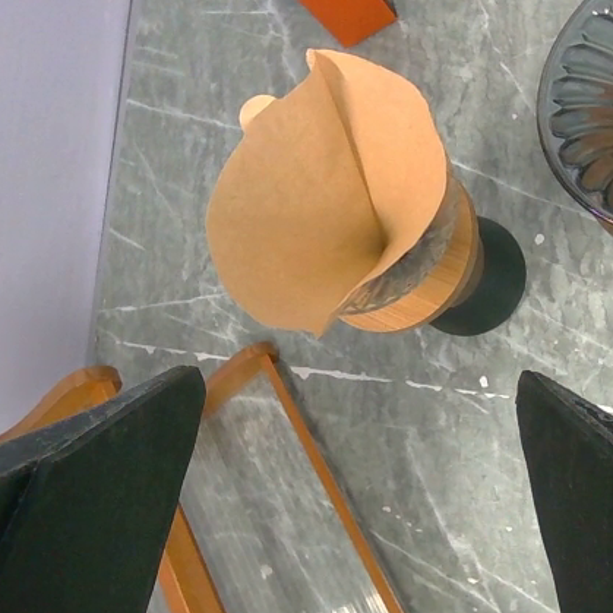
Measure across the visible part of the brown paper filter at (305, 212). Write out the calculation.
True size ≈ 11.0 cm
Endpoints: (233, 297), (414, 86)
Size in the image = √((414 − 233)² + (297 − 86)²) = 278 px
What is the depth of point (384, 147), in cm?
25.5
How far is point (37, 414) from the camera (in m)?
0.391
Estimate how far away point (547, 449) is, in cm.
12.9
